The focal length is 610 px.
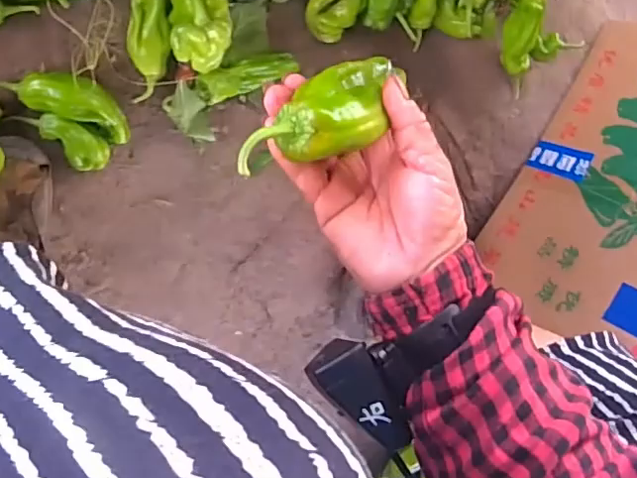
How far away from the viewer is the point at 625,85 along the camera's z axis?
71.1cm

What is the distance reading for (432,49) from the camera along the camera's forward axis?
2.211 feet

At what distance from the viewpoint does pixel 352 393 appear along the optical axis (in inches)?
12.77

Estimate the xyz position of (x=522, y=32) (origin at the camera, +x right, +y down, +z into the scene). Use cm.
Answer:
(24.5, -22.7, 65.2)

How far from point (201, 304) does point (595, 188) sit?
1.531 ft

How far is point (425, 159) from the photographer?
1.050 feet

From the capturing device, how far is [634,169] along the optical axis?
64.4 cm

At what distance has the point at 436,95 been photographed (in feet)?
2.306

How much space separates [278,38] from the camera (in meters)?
0.559

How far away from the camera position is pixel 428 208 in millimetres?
318

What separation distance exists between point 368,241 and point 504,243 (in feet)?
1.442

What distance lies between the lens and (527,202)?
73.2 cm

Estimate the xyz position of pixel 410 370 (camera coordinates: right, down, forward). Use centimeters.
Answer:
(5.1, 7.1, 32.2)

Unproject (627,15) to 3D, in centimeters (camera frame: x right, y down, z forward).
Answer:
(51.4, -32.7, 84.3)
